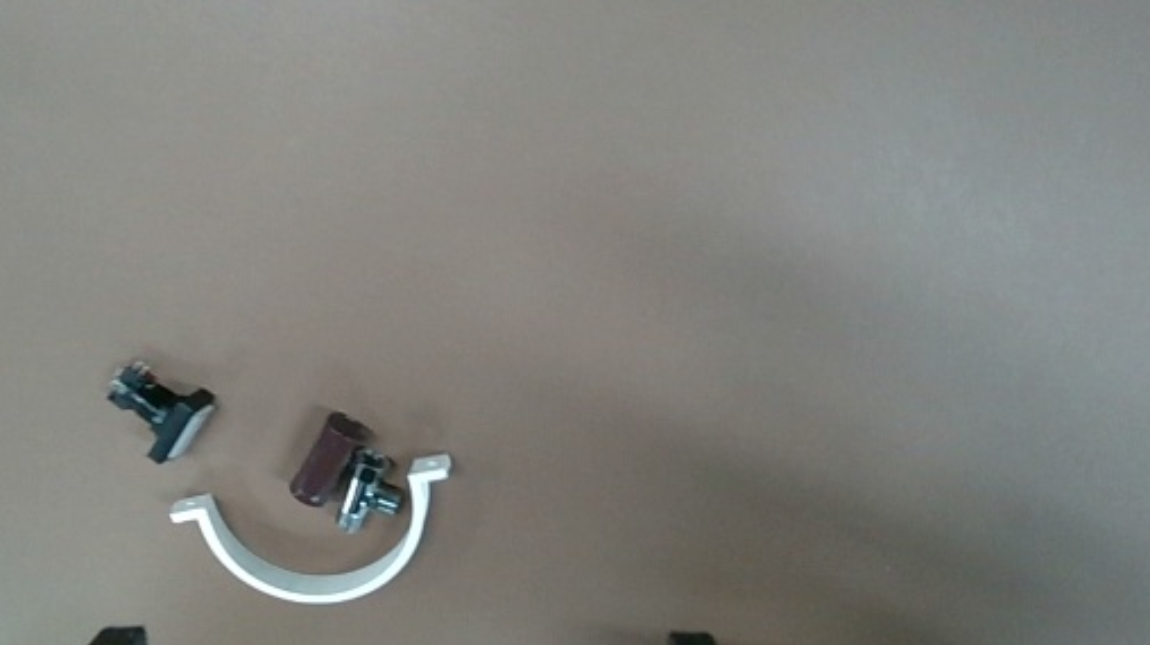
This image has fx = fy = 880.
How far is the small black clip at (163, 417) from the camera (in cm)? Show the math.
Physical span: about 6.5 cm
Edge pixels: (110, 390), (197, 434)
Apparent span = sqrt((197 - 110)^2 + (434 - 390)^2) = 97 px
Depth = focal length * physical span / apparent span = 880 * 6.5 / 97 = 59.0 cm
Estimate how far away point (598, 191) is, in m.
0.55
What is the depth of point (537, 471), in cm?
61.1
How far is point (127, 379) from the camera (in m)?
0.59
